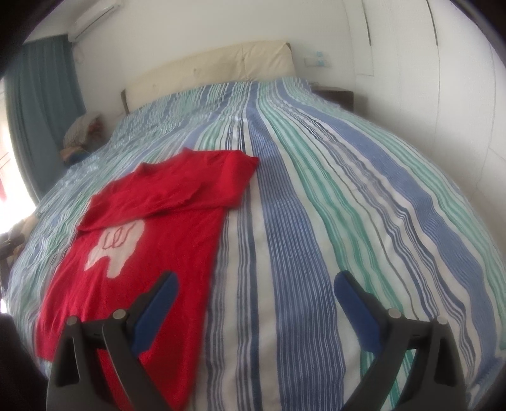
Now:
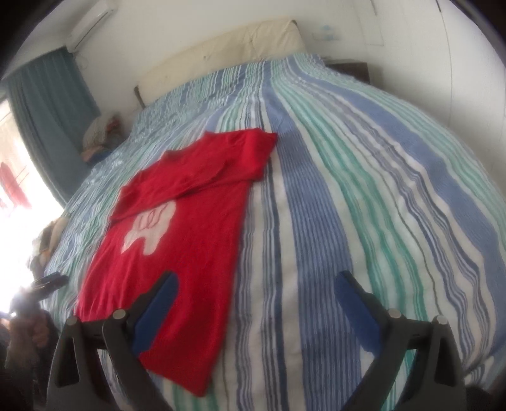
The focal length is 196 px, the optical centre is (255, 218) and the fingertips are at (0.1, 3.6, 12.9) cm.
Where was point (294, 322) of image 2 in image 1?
[272, 371]
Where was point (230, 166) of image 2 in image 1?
[205, 189]
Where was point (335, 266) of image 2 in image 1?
[317, 310]
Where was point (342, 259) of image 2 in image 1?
[325, 303]
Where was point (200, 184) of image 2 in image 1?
[172, 206]
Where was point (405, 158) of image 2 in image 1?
[392, 194]
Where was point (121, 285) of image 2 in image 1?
[83, 306]
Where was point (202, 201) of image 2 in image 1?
[173, 225]
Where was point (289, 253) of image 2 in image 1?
[266, 296]
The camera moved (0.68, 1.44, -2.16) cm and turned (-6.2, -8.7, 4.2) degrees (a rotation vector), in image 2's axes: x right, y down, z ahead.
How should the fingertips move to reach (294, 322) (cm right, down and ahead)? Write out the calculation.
Match in image 1: (272, 371)
Lens distortion: too large to triangulate
Depth by eye ≈ 14.7 cm
Right of the camera ≈ 3.3 cm
Down from the camera ≈ 8.9 cm
Offset = (right, down, depth) - fingertips = (3.3, 8.9, 14.7) - (0.1, 3.6, 12.9) = (3.2, 5.3, 1.8) cm
Would closing now pinch that exact spot? no
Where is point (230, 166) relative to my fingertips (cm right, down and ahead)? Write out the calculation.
Match in image 1: (205, 189)
Lens distortion: small
With the camera's turn undone = (205, 189) rotated by (6.2, 8.7, -4.2) degrees = (232, 171)
Parallax in y = 171 - 166 = 5 px, too small to triangulate
Depth by eye ≈ 33.1 cm
Right of the camera ≈ -4.4 cm
Down from the camera ≈ -9.1 cm
Offset = (right, down, depth) - fingertips = (-4.4, -9.1, 33.1) - (0.1, 3.6, 12.9) = (-4.5, -12.7, 20.2) cm
Would closing now pinch that exact spot? no
